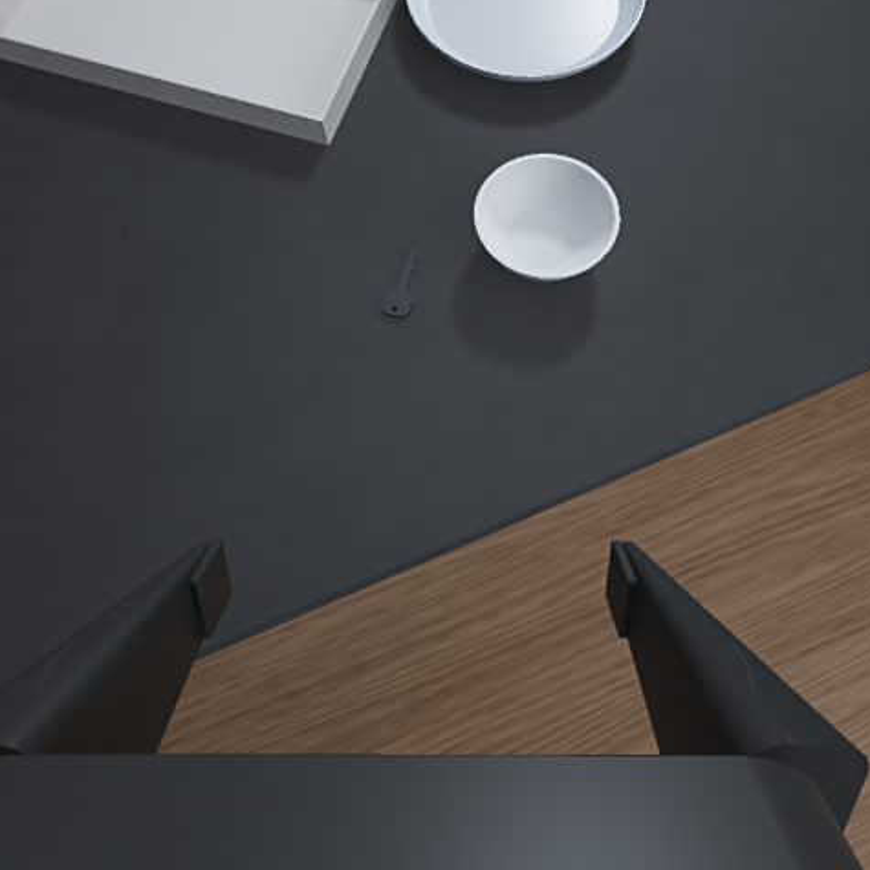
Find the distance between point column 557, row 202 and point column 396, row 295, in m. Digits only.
0.13
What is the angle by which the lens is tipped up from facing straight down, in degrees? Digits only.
17
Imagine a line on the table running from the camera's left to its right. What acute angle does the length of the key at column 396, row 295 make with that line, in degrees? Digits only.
73
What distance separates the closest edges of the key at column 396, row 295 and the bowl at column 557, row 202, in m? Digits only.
0.05
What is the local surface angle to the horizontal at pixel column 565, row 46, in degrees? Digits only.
0
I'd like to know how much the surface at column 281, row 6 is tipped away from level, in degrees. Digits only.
0
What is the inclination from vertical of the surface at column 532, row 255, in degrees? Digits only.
89
